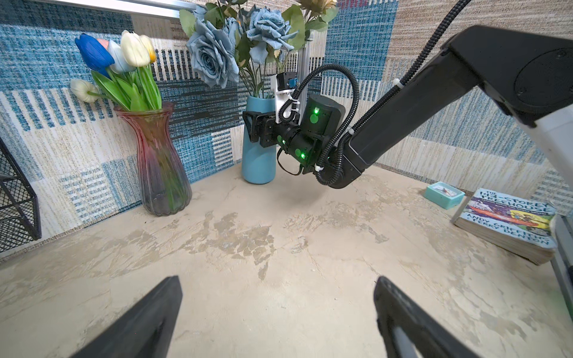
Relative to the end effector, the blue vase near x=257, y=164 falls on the left.
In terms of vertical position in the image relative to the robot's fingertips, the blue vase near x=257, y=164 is further up.
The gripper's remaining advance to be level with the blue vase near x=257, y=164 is 0.427 m.
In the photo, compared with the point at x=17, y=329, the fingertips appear higher.
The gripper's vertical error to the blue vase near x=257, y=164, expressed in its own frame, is 0.133 m down.
